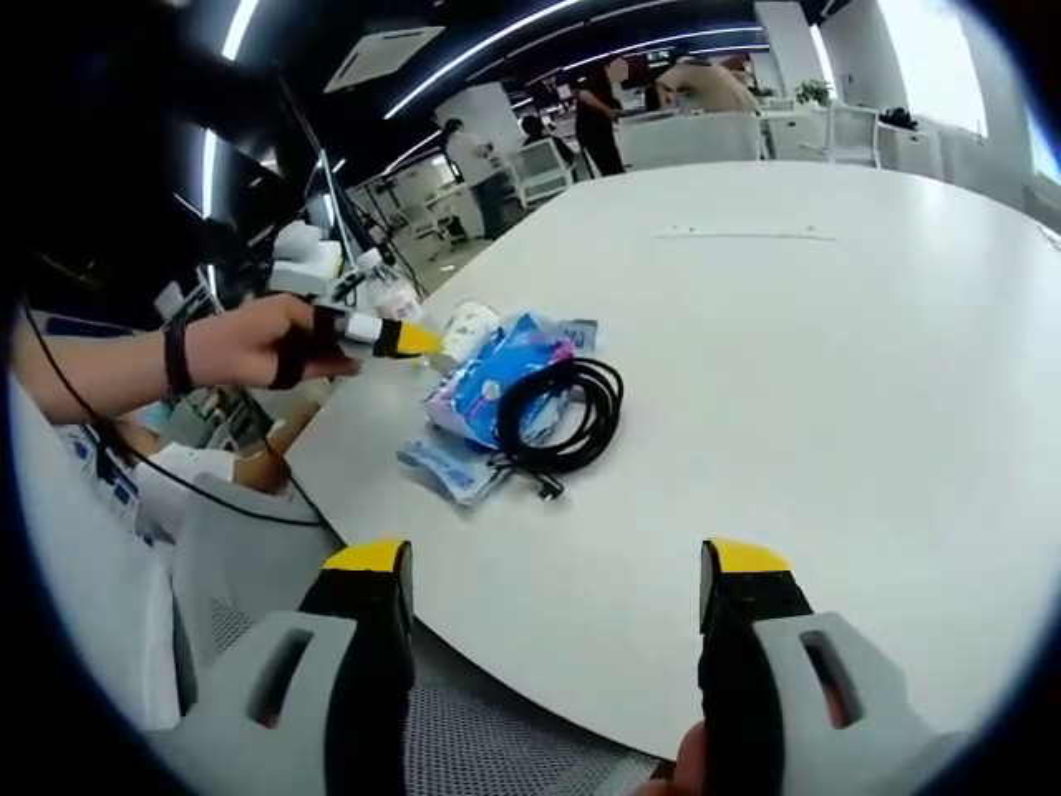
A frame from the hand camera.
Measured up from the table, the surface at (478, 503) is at 0 centimeters.
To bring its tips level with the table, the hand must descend 9 centimeters.
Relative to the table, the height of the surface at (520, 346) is 4 centimeters.
